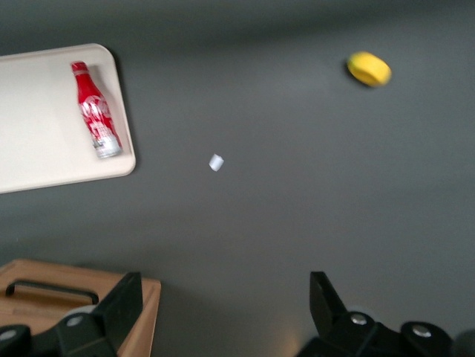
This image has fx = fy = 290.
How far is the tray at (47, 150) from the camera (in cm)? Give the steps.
True size ≈ 27.6 cm
Edge pixels: (49, 50), (68, 182)
Apparent size = √((68 − 49)² + (182 − 50)²) = 133 px
Distance = focal length × true size ÷ apparent size = 290 × 27.6 ÷ 133 = 60.2 cm
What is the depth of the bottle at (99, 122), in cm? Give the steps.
True size ≈ 19.3 cm
Edge pixels: (76, 62), (112, 156)
Apparent size = √((112 − 76)² + (156 − 62)²) = 101 px
Distance = focal length × true size ÷ apparent size = 290 × 19.3 ÷ 101 = 55.4 cm
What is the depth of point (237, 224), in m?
0.666
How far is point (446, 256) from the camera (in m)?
0.714
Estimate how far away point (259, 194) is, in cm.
65.6
